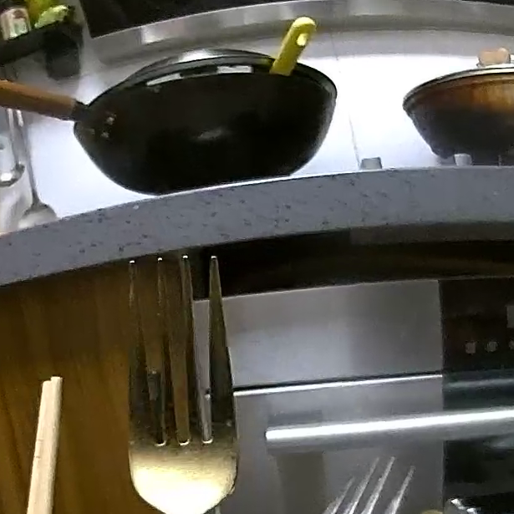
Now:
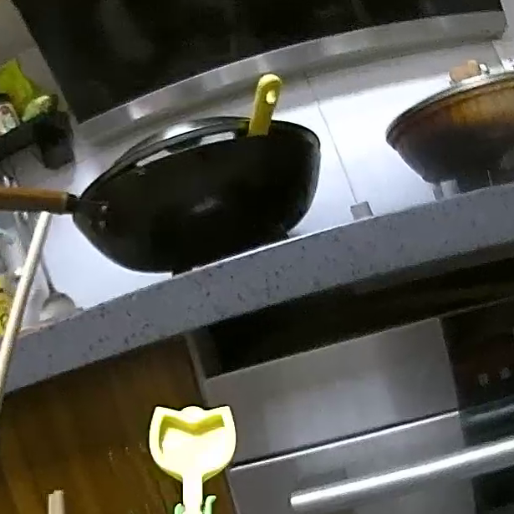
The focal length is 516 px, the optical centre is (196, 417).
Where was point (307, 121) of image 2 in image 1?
[327, 71]
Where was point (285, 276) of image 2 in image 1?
[295, 210]
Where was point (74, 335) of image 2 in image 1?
[66, 237]
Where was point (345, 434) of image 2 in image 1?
[327, 377]
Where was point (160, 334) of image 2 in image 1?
[158, 247]
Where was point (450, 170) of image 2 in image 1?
[461, 145]
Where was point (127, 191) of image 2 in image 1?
[133, 108]
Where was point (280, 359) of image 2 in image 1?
[273, 292]
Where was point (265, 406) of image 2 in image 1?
[250, 337]
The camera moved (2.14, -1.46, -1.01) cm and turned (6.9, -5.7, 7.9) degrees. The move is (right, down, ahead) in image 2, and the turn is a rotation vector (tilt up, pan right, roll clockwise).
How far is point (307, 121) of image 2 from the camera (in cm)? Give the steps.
Same point in image 1: (327, 71)
Lens distortion: too large to triangulate
Depth ~ 86.3 cm
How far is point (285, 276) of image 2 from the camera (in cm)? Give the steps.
Same point in image 1: (295, 210)
Lens distortion: too large to triangulate
Depth ~ 36.1 cm
